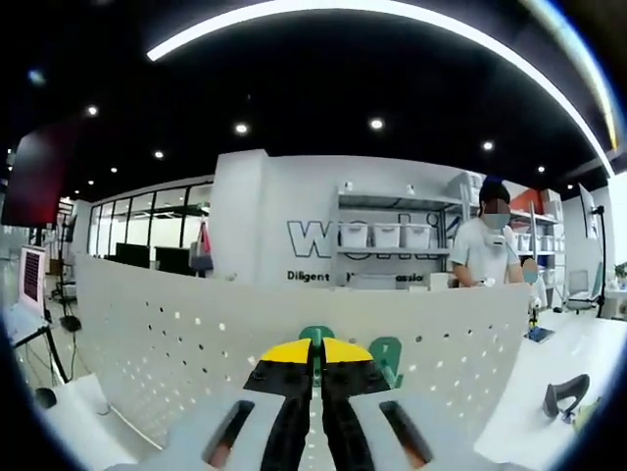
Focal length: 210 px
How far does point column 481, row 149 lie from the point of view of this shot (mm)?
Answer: It's roughly 2404 millimetres from the lens.
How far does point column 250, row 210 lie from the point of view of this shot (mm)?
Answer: It's roughly 2476 millimetres from the lens.
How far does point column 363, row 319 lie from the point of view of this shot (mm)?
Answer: It's roughly 138 millimetres from the lens.
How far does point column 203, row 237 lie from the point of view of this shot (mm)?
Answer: It's roughly 2361 millimetres from the lens.
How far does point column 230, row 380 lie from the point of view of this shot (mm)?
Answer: It's roughly 143 millimetres from the lens.
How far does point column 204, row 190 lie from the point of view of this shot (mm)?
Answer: It's roughly 3355 millimetres from the lens.
